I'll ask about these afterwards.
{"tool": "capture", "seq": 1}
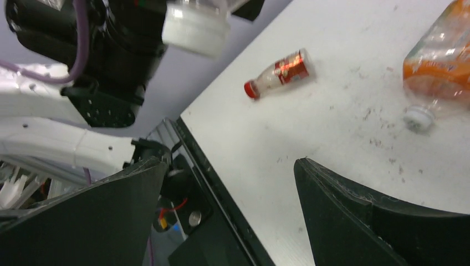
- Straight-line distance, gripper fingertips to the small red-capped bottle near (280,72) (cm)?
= 36.9
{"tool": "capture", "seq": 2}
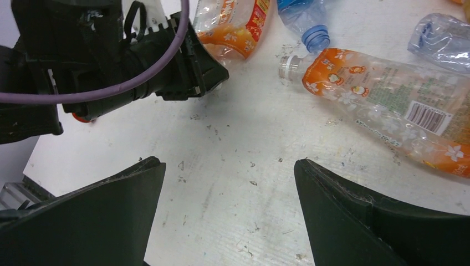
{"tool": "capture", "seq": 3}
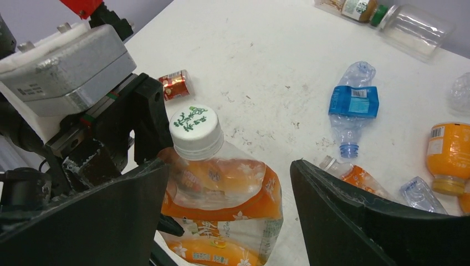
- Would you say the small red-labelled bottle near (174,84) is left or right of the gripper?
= left
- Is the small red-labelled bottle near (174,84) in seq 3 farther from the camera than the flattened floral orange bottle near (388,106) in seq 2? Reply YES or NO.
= YES
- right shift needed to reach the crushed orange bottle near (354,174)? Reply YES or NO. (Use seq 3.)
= YES
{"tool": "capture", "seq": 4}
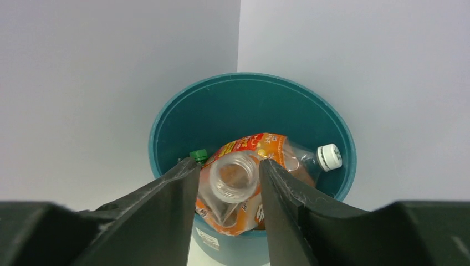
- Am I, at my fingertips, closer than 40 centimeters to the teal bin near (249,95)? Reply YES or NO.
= YES
